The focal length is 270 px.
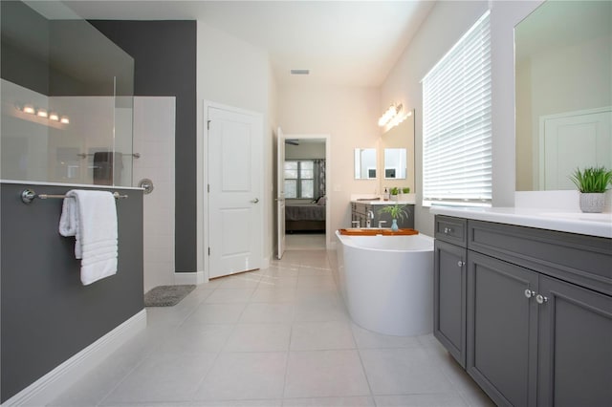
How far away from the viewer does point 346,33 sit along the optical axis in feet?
10.7

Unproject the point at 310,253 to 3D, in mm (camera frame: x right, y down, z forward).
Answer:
(74, 862, 4602)

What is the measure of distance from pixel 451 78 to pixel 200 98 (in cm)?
264

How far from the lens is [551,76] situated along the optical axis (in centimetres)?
139

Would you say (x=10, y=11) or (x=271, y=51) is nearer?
(x=10, y=11)

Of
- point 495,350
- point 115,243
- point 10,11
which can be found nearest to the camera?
point 495,350

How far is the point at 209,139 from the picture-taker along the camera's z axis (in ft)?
10.4

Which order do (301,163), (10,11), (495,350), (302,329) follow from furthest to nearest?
(301,163) → (10,11) → (302,329) → (495,350)

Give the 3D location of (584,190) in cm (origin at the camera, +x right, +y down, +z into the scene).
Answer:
(120, -6, 116)

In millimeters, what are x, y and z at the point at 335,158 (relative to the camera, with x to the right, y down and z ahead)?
(533, -830, 4898)

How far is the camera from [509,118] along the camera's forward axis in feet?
5.70

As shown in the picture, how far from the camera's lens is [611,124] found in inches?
44.1

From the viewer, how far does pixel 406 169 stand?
3.57 m

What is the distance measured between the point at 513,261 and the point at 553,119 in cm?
91

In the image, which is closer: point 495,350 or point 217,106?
point 495,350

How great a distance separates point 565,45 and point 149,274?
12.5 ft

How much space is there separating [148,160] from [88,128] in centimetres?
64

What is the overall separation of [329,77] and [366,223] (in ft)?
8.62

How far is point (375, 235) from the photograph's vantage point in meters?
2.55

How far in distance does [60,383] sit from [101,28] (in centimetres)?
358

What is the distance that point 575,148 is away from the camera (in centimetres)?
127

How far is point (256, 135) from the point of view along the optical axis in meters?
3.55

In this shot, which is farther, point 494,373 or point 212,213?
point 212,213
